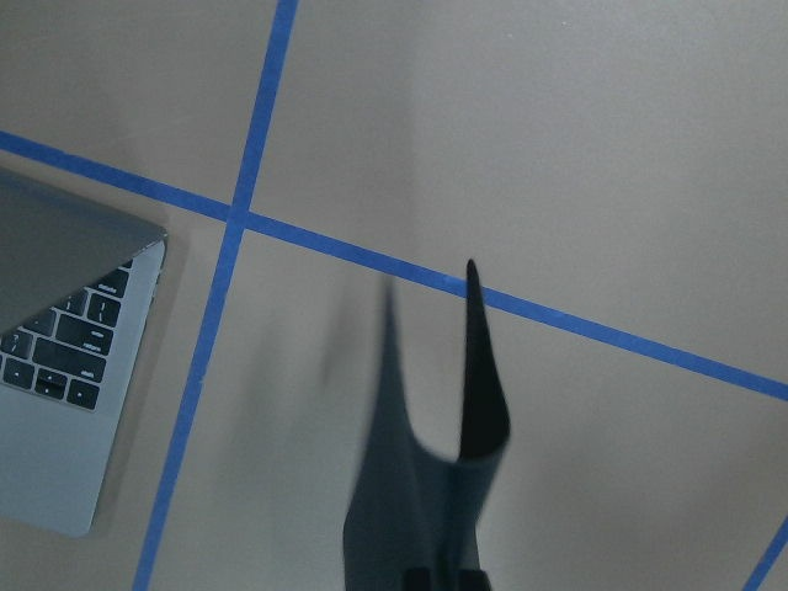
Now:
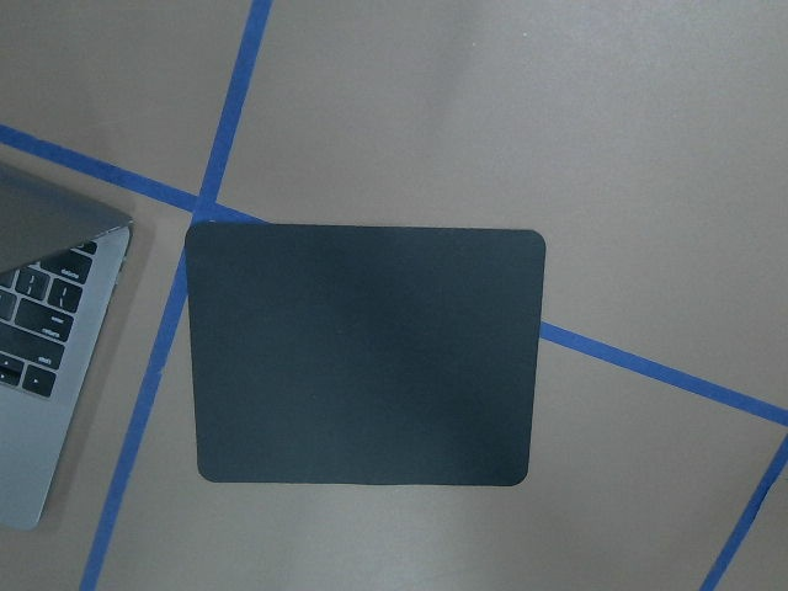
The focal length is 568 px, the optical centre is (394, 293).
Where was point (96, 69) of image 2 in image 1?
[121, 80]
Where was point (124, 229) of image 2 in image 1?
[160, 243]
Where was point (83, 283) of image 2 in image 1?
[121, 297]
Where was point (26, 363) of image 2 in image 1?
[69, 378]
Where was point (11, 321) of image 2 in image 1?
[52, 337]
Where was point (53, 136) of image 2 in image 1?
[82, 150]
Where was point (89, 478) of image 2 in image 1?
[136, 485]
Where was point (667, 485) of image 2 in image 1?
[715, 478]
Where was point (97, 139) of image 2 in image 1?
[127, 152]
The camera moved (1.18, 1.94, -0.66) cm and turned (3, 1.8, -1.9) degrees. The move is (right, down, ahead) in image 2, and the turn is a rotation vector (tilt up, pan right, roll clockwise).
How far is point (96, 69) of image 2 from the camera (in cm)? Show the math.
Same point in image 1: (121, 80)
Lens distortion: small
Corrected for the turn = (121, 80) rotated by (-3, -1.8, 1.9) degrees = (111, 101)
Shift in y = 101 - 69 = 32 px
Pixels from centre = 101 - 293 = -192 px
Depth = (focal length × move down - pixels from centre × move ahead) / shift = (568 × 1.94 - (-192) × (-0.66)) / 32 = (1101.92 - 126.72) / 32 = 975.2 / 32 = 30.5 cm
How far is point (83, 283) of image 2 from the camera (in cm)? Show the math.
Same point in image 1: (121, 297)
Lens distortion: small
Corrected for the turn = (121, 297) rotated by (-3, -1.8, 1.9) degrees = (98, 318)
Shift in y = 318 - 283 = 35 px
Pixels from centre = 318 - 293 = 25 px
Depth = (focal length × move down - pixels from centre × move ahead) / shift = (568 × 1.94 - 25 × (-0.66)) / 35 = (1101.92 - (-16.5)) / 35 = 1118.42 / 35 = 32.0 cm
